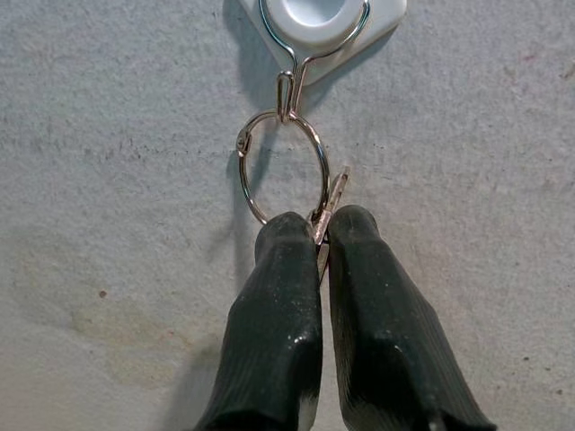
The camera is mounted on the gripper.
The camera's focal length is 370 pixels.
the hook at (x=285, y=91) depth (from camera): 122 mm.
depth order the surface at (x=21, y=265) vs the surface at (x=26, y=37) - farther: The surface at (x=21, y=265).
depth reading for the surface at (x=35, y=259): 166 mm.
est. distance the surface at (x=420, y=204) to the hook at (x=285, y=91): 62 mm.
